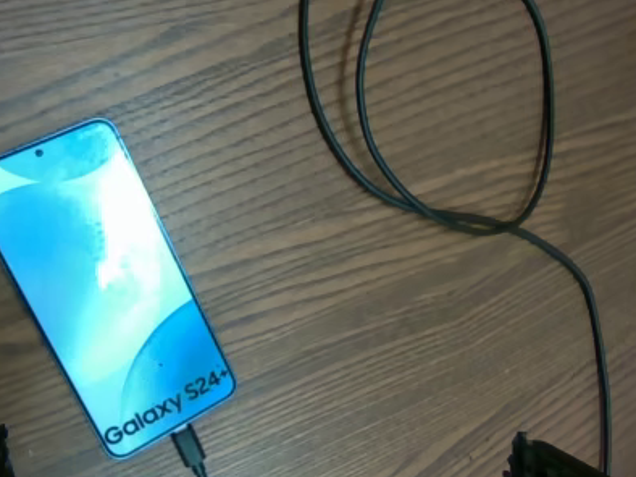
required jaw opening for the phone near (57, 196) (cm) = 7.4
